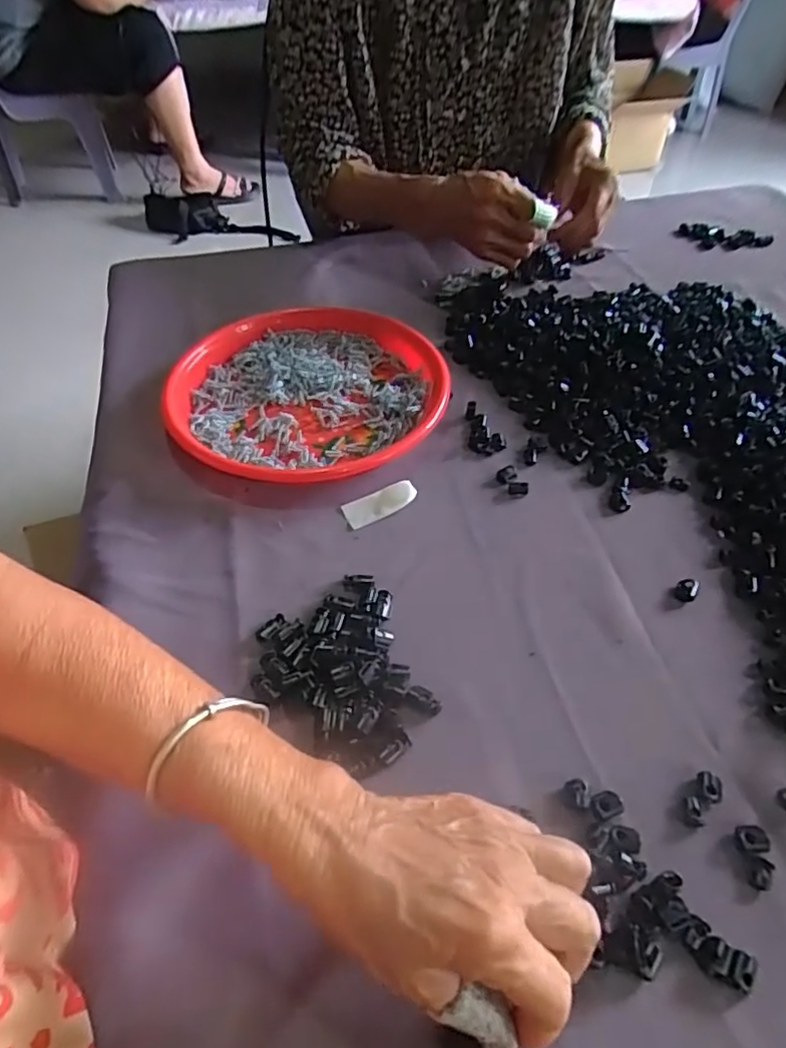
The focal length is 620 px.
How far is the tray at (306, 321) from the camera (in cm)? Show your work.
Endpoints: (160, 396), (449, 396)
True size ≈ 25.5 cm
Size in pixels = 449 - 160 = 289 px
Distance = focal length · true size / size in pixels = 620 · 25.5 / 289 = 54.7 cm
